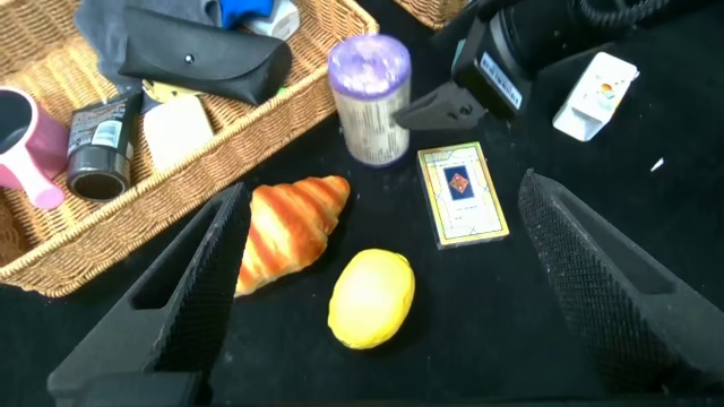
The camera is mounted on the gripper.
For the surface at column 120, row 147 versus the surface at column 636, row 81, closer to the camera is the surface at column 120, row 147.
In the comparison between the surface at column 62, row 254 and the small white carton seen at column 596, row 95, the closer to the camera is the surface at column 62, row 254.
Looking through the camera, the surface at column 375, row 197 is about 35.8 centimetres away.
